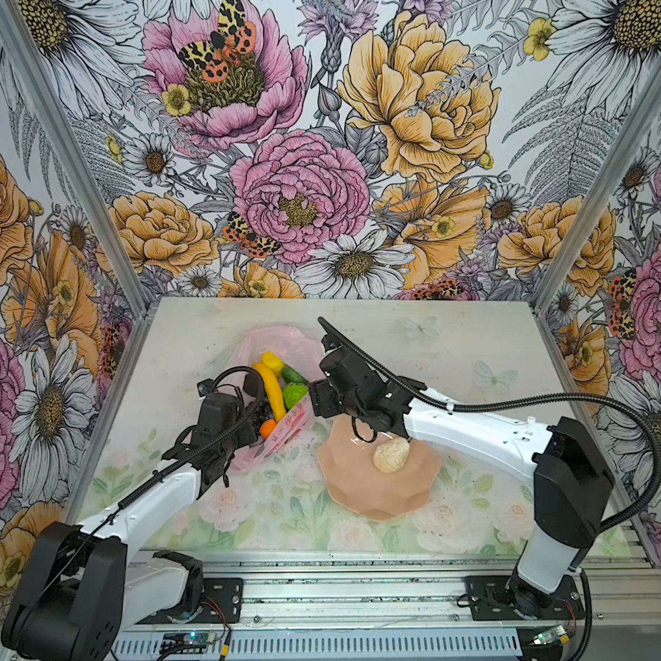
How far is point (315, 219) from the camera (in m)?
1.061
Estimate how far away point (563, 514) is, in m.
0.467
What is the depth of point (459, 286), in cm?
124.2
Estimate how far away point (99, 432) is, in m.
1.027
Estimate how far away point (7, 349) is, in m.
0.749
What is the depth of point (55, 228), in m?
0.888
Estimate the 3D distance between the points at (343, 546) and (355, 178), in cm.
80.3
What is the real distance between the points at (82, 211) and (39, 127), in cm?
19.1
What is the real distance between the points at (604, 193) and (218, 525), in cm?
112.9
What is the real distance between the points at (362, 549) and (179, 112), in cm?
95.7
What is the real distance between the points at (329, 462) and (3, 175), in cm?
81.5
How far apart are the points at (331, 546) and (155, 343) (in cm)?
71.4
